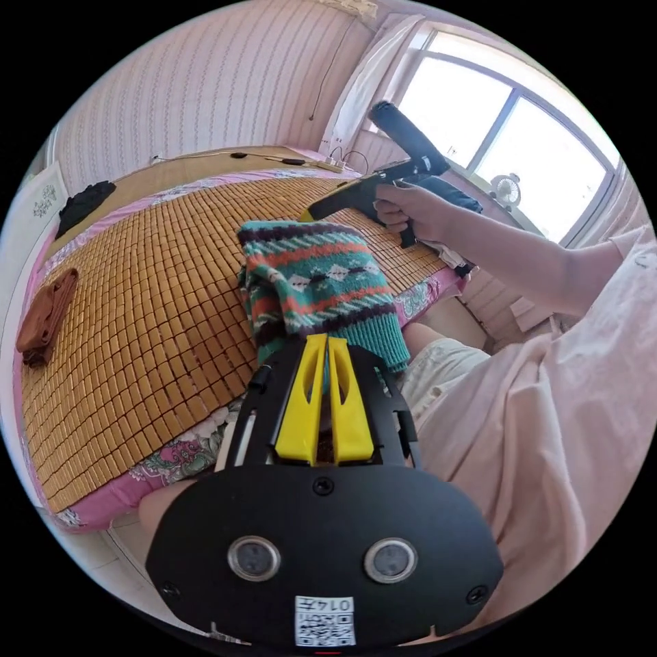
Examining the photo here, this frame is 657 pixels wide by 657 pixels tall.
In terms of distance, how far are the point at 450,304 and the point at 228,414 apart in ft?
5.593

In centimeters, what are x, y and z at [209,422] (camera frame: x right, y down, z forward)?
(-17.7, 12.6, 22.7)

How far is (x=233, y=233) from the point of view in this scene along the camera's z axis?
0.431 metres

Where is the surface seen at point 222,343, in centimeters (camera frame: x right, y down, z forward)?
(-17.9, 1.5, 28.6)

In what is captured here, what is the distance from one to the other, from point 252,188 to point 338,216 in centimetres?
37.4

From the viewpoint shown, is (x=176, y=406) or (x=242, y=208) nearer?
(x=176, y=406)

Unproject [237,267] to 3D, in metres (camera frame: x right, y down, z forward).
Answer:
(-0.204, -0.143, 0.371)

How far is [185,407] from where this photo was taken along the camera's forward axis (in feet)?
0.724

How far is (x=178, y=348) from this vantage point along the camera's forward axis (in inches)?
10.17

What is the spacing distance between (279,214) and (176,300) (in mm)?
413

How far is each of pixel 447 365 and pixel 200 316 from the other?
1.441 feet

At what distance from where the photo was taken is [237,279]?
0.355m

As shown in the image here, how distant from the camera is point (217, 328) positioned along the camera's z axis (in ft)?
0.971

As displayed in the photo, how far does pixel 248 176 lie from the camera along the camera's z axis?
0.659m

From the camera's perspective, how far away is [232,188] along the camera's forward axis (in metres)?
0.564

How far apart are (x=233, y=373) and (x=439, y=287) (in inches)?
25.62

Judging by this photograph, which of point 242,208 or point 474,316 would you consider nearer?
point 242,208

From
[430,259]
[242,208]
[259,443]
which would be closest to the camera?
[259,443]

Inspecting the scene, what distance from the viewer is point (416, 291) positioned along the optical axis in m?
0.516

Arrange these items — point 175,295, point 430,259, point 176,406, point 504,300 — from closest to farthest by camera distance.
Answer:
1. point 176,406
2. point 175,295
3. point 430,259
4. point 504,300

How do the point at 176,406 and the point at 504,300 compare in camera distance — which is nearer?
the point at 176,406

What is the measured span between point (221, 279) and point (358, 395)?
380mm

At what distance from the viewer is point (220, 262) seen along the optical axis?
1.203 feet
